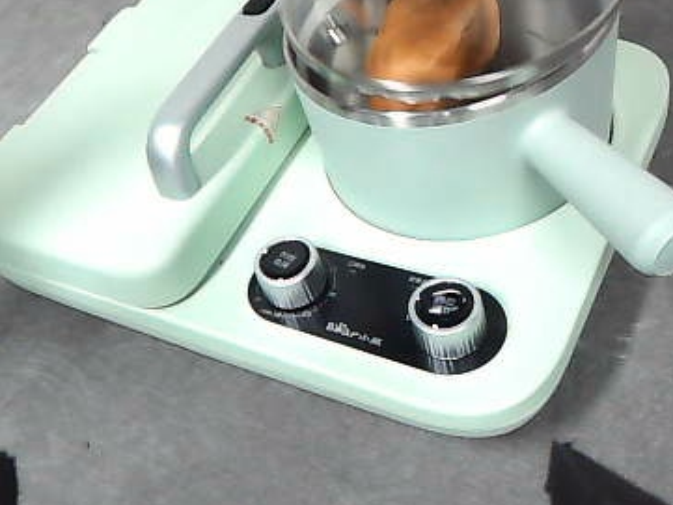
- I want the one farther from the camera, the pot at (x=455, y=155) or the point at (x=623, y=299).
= point at (x=623, y=299)
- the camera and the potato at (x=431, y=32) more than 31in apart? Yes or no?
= no
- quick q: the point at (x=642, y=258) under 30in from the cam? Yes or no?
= yes
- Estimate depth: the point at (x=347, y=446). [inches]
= 16.9
